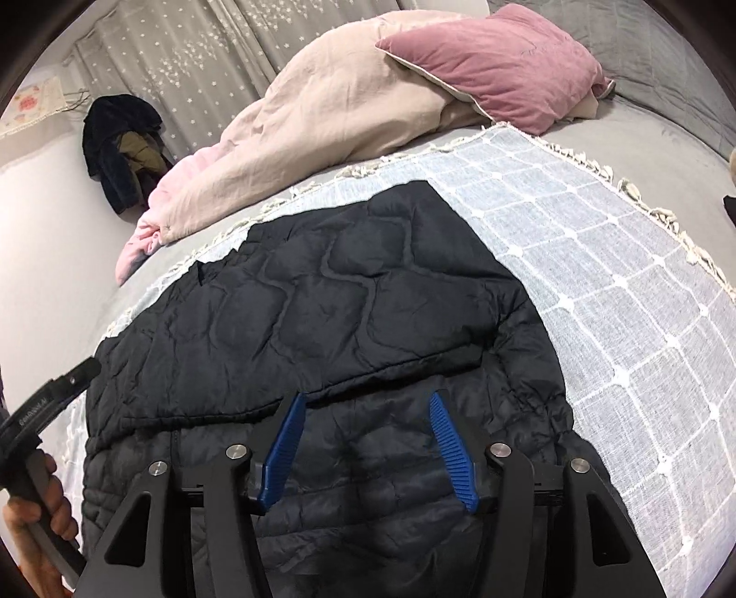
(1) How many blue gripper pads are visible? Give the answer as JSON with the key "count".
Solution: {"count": 2}
(2) What's the distance between pixel 376,220 and the blanket at 612,294, in centimeters?
Solution: The segment joining pixel 376,220 and the blanket at 612,294 has a length of 22.3 cm.
(3) What's the depth of pixel 319,514 in this frame, in centimeters?
Solution: The camera is separated from pixel 319,514 by 12.9 cm.
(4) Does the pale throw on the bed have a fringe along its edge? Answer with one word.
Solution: Yes
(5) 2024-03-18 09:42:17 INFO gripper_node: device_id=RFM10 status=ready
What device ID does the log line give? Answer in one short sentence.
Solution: The device ID in the log line is RFM10.
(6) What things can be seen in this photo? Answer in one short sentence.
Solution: A folded black quilted garment, a white fringed throw, a beige cover, a pink cushion, grey curtains, hanging dark clothing and part of a hand holding a black device are in view.
